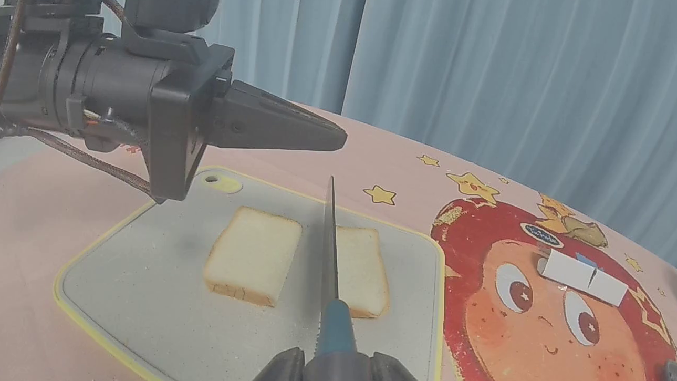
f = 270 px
Input: check: width of the bread located at (250, 258) < 10 centimeters?
Output: Yes
Input: What distance separates the bread located at (250, 258) from the camera (cm)? Use a full sentence.
Output: The depth of the bread located at (250, 258) is 17.7 centimeters.
